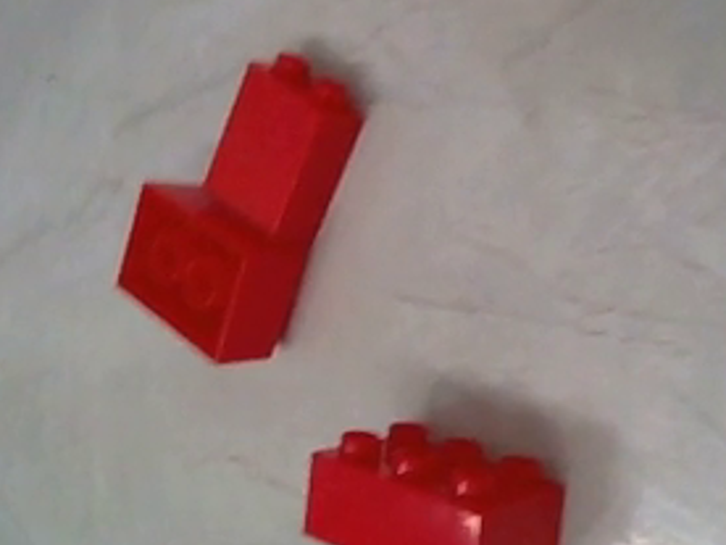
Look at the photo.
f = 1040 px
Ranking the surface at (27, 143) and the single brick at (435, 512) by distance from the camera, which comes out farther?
surface at (27, 143)
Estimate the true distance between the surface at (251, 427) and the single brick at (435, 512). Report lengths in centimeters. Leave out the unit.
9.6
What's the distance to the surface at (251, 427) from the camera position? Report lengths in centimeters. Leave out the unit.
29.4
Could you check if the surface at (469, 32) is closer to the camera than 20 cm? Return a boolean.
false
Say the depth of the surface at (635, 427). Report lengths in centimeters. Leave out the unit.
21.2
